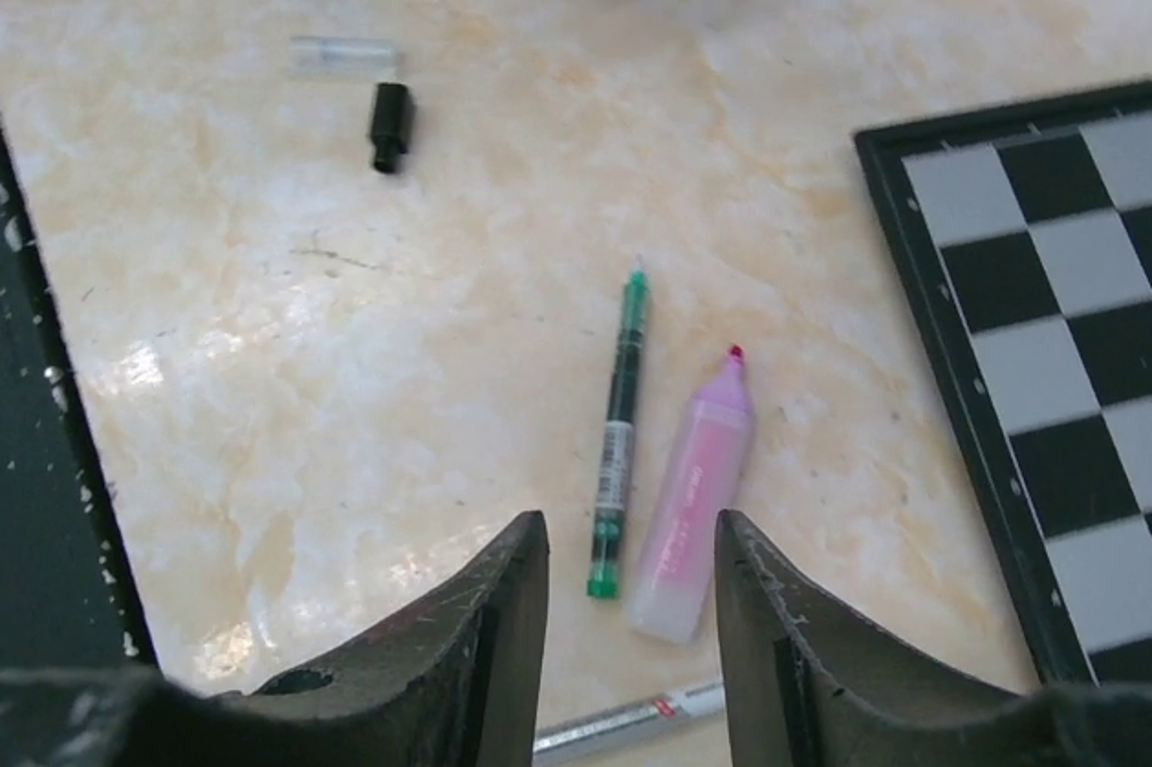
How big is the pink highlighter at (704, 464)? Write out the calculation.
Actual size ≈ 10.2 cm
Endpoints: (656, 635), (739, 346)
Size in the image = sqrt((739 - 656)^2 + (635 - 346)^2) = 301 px
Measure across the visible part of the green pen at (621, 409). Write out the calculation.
Actual size ≈ 12.5 cm
Endpoints: (601, 598), (639, 256)
Size in the image = sqrt((639 - 601)^2 + (598 - 256)^2) = 344 px
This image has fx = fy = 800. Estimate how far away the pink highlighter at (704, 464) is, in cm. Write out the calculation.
Distance = focal length * actual size / size in the image = 800 * 10.2 / 301 = 27.1 cm
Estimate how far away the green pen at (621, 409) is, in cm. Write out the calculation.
Distance = focal length * actual size / size in the image = 800 * 12.5 / 344 = 29.1 cm
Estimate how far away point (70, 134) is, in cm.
29.7
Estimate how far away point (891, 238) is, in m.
0.282
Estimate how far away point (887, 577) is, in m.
0.269
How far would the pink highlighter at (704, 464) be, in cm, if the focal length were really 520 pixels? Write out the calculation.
Distance = focal length * actual size / size in the image = 520 * 10.2 / 301 = 17.6 cm
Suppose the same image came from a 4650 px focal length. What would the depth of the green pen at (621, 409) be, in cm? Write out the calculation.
Distance = focal length * actual size / size in the image = 4650 * 12.5 / 344 = 169.0 cm
